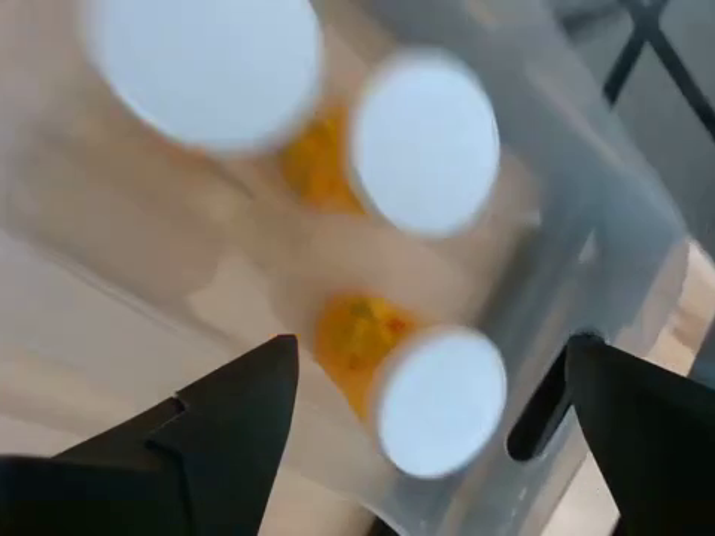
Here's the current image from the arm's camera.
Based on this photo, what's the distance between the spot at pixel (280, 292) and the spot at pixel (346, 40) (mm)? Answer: approx. 99 mm
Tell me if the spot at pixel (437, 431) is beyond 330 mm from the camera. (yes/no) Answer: no
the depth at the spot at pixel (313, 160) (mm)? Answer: approx. 166 mm
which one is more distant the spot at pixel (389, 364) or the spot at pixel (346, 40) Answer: the spot at pixel (346, 40)
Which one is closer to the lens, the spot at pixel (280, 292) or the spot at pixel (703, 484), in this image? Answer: the spot at pixel (703, 484)
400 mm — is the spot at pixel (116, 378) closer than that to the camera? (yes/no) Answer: yes
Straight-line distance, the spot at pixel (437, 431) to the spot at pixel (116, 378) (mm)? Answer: approx. 110 mm
